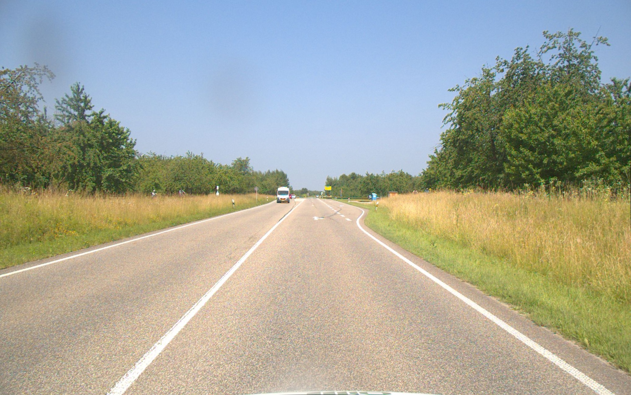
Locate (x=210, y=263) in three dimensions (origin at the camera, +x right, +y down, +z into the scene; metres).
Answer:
(-2.43, 1.45, 11.68)

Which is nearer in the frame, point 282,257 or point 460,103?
point 282,257

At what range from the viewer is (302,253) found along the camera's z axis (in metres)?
14.0

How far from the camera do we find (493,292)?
8.46 meters

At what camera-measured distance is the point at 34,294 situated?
26.0 feet

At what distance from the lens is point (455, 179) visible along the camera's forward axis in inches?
2357

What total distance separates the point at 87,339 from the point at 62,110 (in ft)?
135

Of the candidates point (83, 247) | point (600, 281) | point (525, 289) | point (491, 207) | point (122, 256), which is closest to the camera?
point (525, 289)

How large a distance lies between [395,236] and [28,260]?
449 inches

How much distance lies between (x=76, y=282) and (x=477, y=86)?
127 feet

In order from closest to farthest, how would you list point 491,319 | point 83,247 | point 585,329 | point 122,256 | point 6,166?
point 585,329 → point 491,319 → point 122,256 → point 83,247 → point 6,166

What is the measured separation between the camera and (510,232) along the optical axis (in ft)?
47.6

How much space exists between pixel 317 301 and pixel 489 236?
8297mm

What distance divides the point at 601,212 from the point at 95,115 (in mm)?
38876

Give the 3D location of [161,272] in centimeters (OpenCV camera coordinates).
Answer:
(-308, 145, 1026)

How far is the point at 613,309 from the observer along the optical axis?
738 cm

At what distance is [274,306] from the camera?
289 inches

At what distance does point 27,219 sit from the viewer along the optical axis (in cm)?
1634

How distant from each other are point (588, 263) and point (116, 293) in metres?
8.29

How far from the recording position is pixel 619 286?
8.41 metres

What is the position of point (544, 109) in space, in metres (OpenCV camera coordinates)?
(13.21, -4.78, 31.40)

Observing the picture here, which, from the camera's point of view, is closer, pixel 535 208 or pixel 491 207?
pixel 535 208

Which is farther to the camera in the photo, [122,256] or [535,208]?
[535,208]
